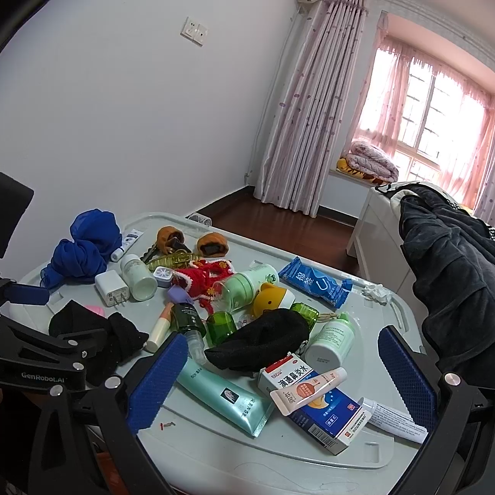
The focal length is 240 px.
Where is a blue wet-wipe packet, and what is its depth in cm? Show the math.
Pixel: (315, 286)
Edges: (283, 268), (347, 296)
Size in pixels = √((347 − 283)² + (296 − 268)²) = 70 px
Actual size ≈ 12.4 cm
Distance = focal length × actual size / size in pixels = 240 × 12.4 / 70 = 42.5 cm
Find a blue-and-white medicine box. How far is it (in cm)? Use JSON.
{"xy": [319, 407], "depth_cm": 19.6}
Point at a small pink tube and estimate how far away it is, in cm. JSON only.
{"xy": [307, 390], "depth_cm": 20.0}
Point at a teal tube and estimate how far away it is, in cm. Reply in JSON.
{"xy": [223, 395], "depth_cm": 19.3}
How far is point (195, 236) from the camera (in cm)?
47.3
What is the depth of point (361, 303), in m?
0.42
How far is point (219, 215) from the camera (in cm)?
160.9
